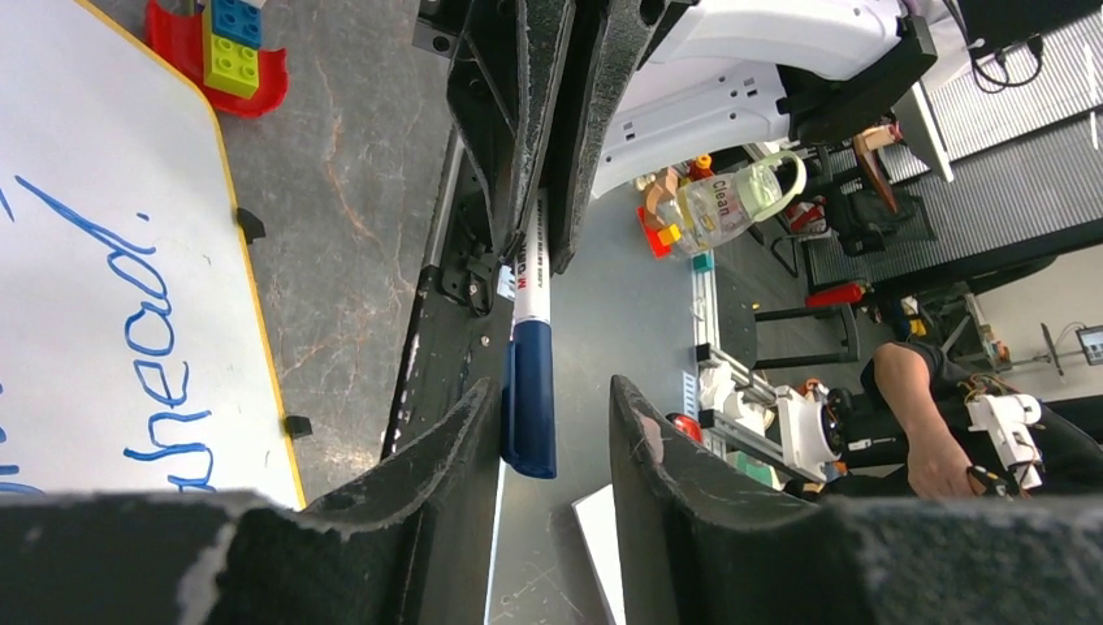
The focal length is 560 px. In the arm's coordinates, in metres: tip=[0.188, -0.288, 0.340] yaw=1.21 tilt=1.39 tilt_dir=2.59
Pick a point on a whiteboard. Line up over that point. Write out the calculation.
Whiteboard: at (139, 396)
Where the gripper would land: (547, 386)
Offset right in the picture ≈ -0.060 m
Offset up in the picture ≈ 0.032 m
Picture right, in the arm's axes = (cos(yaw), sin(yaw)) = (cos(1.21), sin(1.21)) = (0.353, 0.936)
Picture up, in the arm's axes = (-sin(yaw), cos(yaw)) = (-0.936, 0.353)
Move = offset right × picture right + offset up × picture up = -0.060 × (0.353, 0.936) + 0.032 × (-0.936, 0.353) = (-0.051, -0.045) m
Goal = tip + move = (0.188, -0.288) + (-0.051, -0.045) = (0.137, -0.333) m
Length of the move = √((-0.051)² + (-0.045)²) = 0.068 m
Lined up to begin with (within 0.02 m)? 0.068 ≥ 0.02, so no
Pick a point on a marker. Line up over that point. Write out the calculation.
Marker: at (530, 396)
Where the gripper would land: (547, 386)
Offset right in the picture ≈ -0.005 m
Offset up in the picture ≈ -0.004 m
Picture right, in the arm's axes = (cos(yaw), sin(yaw)) = (cos(1.21), sin(1.21)) = (0.353, 0.936)
Picture up, in the arm's axes = (-sin(yaw), cos(yaw)) = (-0.936, 0.353)
Move = offset right × picture right + offset up × picture up = -0.005 × (0.353, 0.936) + (-0.004) × (-0.936, 0.353) = (0.002, -0.006) m
Goal = tip + move = (0.188, -0.288) + (0.002, -0.006) = (0.190, -0.294) m
Length of the move = √(0.002² + (-0.006)²) = 0.006 m
Lined up to begin with (within 0.02 m)? 0.006 < 0.02, so yes
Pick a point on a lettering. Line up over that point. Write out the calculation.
Lettering: at (147, 324)
Where the gripper would land: (547, 386)
Offset right in the picture ≈ -0.065 m
Offset up in the picture ≈ 0.070 m
Picture right, in the arm's axes = (cos(yaw), sin(yaw)) = (cos(1.21), sin(1.21)) = (0.353, 0.936)
Picture up, in the arm's axes = (-sin(yaw), cos(yaw)) = (-0.936, 0.353)
Move = offset right × picture right + offset up × picture up = -0.065 × (0.353, 0.936) + 0.070 × (-0.936, 0.353) = (-0.088, -0.036) m
Goal = tip + move = (0.188, -0.288) + (-0.088, -0.036) = (0.100, -0.324) m
Length of the move = √((-0.088)² + (-0.036)²) = 0.095 m
Lined up to begin with (within 0.02 m)? 0.095 ≥ 0.02, so no
